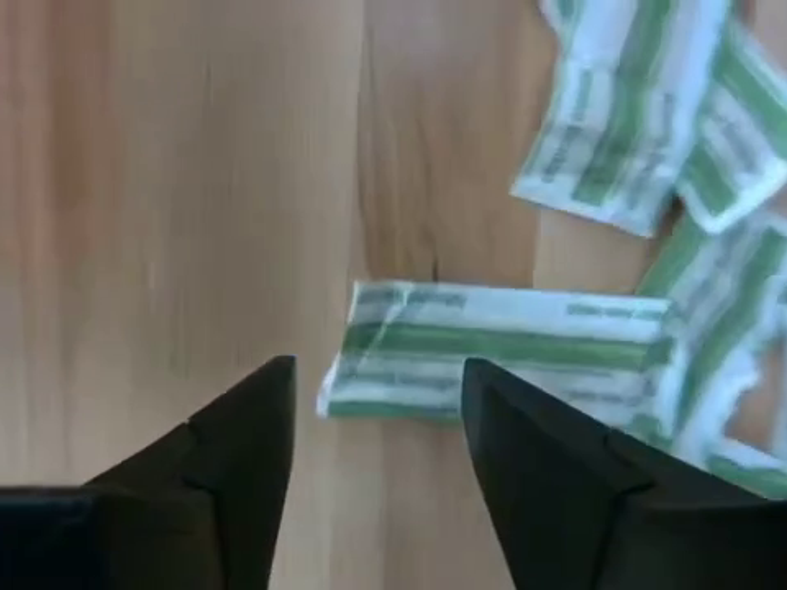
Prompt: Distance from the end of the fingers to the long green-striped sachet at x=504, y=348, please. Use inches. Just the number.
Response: 1.4

